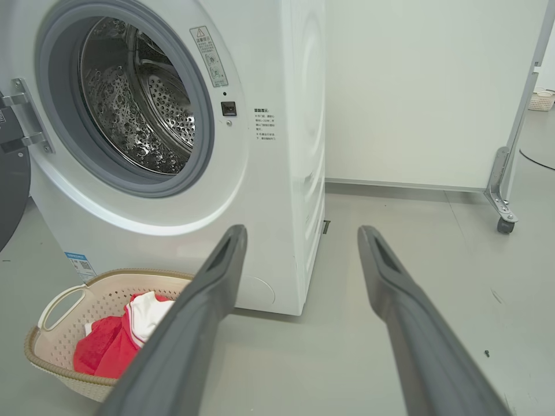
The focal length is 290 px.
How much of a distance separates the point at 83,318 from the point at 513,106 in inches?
51.14

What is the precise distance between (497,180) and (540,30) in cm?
45.2

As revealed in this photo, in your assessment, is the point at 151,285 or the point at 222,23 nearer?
the point at 222,23

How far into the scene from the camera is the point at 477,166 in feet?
3.174

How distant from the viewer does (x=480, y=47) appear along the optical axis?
815mm

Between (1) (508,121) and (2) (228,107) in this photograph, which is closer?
(2) (228,107)

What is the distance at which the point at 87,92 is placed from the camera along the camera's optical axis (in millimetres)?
601

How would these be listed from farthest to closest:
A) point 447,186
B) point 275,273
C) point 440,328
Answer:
point 447,186 → point 275,273 → point 440,328

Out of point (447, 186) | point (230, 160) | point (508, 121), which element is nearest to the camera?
point (230, 160)

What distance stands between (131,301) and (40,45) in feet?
1.575

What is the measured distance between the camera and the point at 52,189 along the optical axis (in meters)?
0.608

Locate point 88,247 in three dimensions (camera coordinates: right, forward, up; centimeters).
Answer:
(-45.0, 67.5, -9.4)

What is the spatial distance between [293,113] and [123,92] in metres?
0.619

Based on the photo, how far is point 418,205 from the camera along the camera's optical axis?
107.4 centimetres

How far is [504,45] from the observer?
797 millimetres

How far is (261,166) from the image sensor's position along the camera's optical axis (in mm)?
463

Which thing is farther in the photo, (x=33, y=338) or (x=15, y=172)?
(x=15, y=172)

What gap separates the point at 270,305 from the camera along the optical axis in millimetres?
628

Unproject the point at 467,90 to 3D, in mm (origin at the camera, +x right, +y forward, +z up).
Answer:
(592, 874, 369)

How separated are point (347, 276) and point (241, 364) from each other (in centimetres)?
36.2

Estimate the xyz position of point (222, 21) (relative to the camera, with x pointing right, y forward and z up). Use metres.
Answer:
(-0.072, 0.381, 0.242)

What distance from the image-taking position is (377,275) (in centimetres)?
8.9

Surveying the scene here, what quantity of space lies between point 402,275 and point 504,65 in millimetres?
1065
